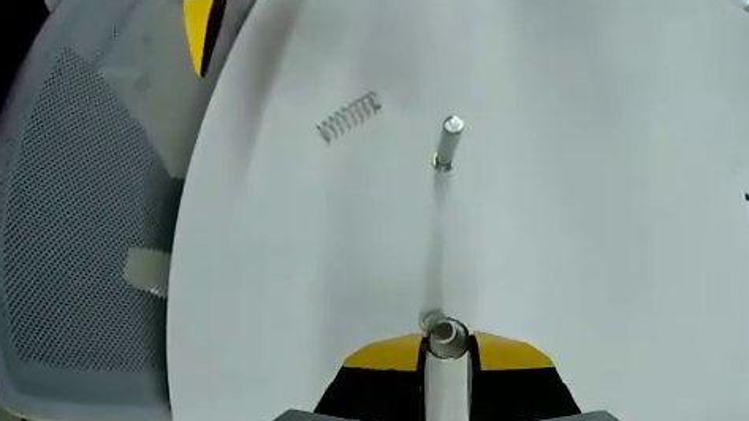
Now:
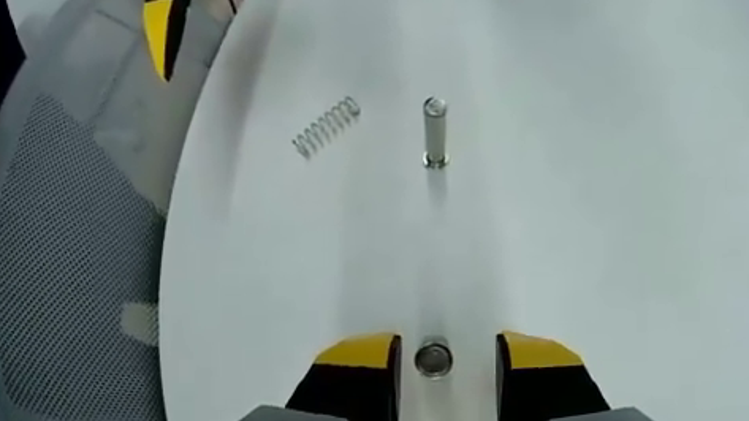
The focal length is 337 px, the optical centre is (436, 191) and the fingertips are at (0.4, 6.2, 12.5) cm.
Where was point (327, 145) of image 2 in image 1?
[347, 133]
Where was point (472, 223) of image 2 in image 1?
[468, 226]
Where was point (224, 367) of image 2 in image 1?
[231, 332]
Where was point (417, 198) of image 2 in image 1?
[422, 196]
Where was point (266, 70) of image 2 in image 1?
[292, 46]
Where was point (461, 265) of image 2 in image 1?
[454, 263]
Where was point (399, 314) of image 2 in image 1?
[397, 305]
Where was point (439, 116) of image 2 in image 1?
[456, 133]
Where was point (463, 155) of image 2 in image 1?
[469, 163]
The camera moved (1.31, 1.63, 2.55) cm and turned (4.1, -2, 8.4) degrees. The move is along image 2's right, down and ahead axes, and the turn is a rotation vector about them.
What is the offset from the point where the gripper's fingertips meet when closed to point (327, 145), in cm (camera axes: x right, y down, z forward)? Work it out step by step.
Same point in image 1: (347, 133)
Lens distortion: small
With the camera's turn undone = (347, 133) rotated by (-4.1, 2, -8.4) degrees = (355, 170)
Parallax in x = 355 − 327 = 28 px
Pixels from centre = 355 − 436 = -81 px
Depth = (focal length × move right − pixels from centre × move ahead) ÷ parallax = (337 × 1.31 − (-81) × 2.55) ÷ 28 = (441.47 − (-206.55)) ÷ 28 = 648.02 ÷ 28 = 23.1 cm
Right of the camera ≈ -7.9 cm
Down from the camera ≈ -3.3 cm
Offset = (right, down, depth) − fingertips = (-7.9, -3.3, 23.1) − (0.4, 6.2, 12.5) = (-8.3, -9.5, 10.6) cm
Would closing now pinch that exact spot? no
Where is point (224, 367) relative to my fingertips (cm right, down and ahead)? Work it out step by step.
Same point in image 1: (231, 332)
Lens distortion: too large to triangulate
Estimated depth ≈ 15.9 cm
Right of the camera ≈ -13.4 cm
Down from the camera ≈ 11.2 cm
Offset = (right, down, depth) − fingertips = (-13.4, 11.2, 15.9) − (0.4, 6.2, 12.5) = (-13.8, 5.0, 3.4) cm
Would closing now pinch that exact spot? no
